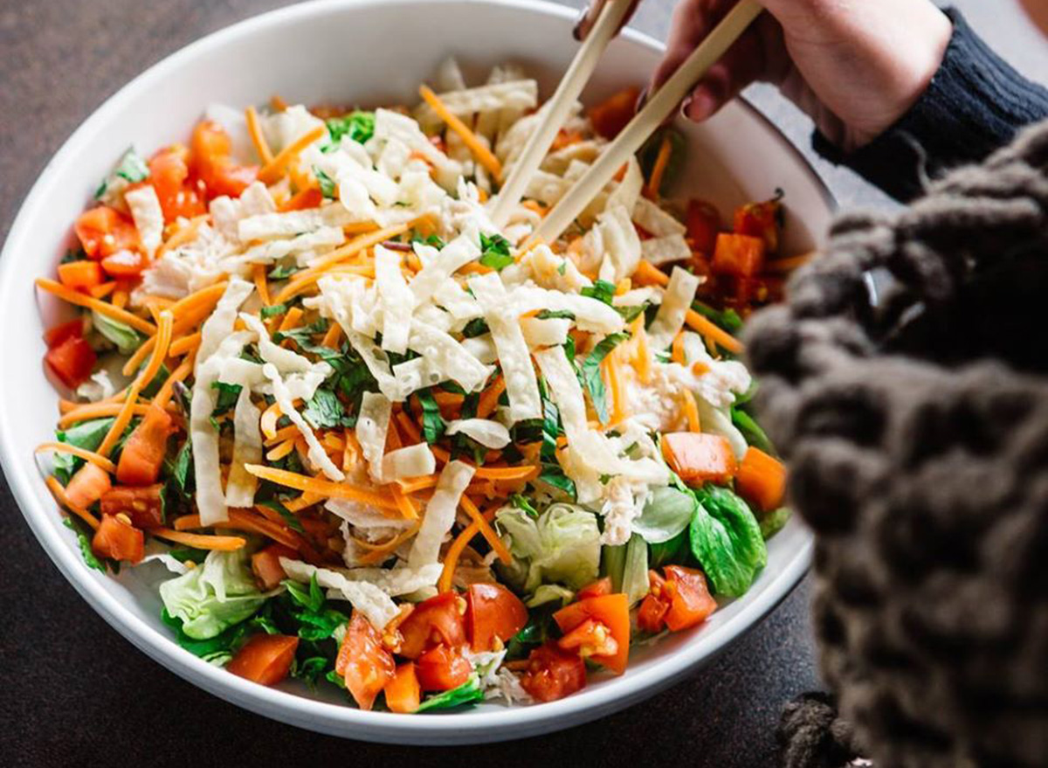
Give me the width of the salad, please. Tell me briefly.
Something like 260 mm.
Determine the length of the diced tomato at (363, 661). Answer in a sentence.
I'd put the diced tomato at (363, 661) at 33 mm.
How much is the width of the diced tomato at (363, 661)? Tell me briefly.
20 mm, roughly.
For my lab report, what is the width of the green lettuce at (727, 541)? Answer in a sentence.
My estimate is 25 mm.
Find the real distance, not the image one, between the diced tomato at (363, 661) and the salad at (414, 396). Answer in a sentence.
I'd say 93 mm.
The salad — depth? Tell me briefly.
Approximately 569 mm.
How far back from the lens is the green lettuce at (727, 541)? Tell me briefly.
Approximately 581 mm.
